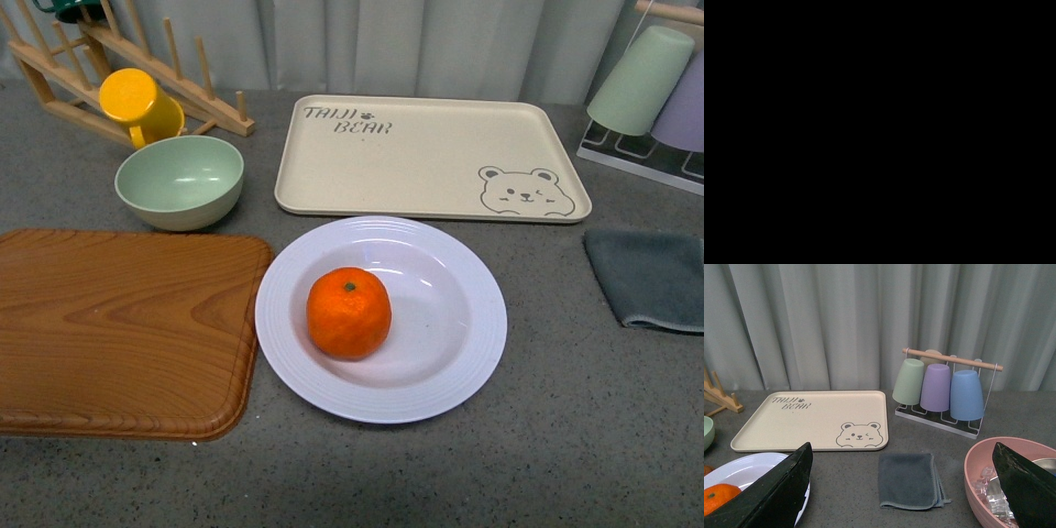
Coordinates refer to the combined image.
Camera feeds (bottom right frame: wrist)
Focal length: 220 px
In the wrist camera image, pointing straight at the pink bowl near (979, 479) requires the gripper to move down.
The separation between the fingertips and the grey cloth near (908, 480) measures three hundred sixty-two millimetres.
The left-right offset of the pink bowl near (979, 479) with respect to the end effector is one hundred seventy-four millimetres to the right.
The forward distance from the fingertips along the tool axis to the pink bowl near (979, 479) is one hundred ninety-eight millimetres.
